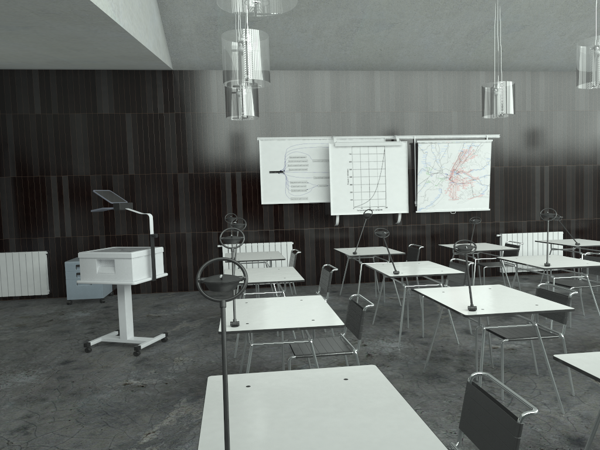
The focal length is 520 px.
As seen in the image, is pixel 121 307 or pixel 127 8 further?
pixel 121 307

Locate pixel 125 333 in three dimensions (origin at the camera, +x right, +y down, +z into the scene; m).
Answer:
(-1.63, 1.01, 4.83)

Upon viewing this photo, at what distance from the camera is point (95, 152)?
746 centimetres

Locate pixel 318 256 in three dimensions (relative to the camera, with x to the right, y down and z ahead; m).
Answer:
(0.28, 0.48, 7.95)

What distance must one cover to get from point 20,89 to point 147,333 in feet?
14.1

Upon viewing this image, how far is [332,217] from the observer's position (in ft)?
26.1

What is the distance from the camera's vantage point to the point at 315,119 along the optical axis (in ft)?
25.8

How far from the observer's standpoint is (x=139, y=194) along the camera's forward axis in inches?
297

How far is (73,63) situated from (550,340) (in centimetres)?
629

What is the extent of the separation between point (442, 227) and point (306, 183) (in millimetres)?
2270

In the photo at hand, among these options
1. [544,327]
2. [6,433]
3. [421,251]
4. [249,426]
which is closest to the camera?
[249,426]

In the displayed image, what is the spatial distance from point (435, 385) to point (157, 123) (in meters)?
5.55

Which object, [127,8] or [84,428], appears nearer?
[84,428]

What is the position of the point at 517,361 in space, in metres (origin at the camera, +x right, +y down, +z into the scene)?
(1.75, 1.10, 4.20)

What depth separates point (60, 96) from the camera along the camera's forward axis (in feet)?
24.2

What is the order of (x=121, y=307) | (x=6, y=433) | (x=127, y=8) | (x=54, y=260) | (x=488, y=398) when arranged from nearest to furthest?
(x=488, y=398) → (x=6, y=433) → (x=127, y=8) → (x=121, y=307) → (x=54, y=260)

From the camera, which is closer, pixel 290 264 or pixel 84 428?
pixel 84 428

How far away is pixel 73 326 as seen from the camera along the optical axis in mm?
5785

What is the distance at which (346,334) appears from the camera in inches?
203

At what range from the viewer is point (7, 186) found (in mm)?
7316

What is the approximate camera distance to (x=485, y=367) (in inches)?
161

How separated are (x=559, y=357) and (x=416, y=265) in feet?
9.78

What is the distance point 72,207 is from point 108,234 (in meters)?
0.63
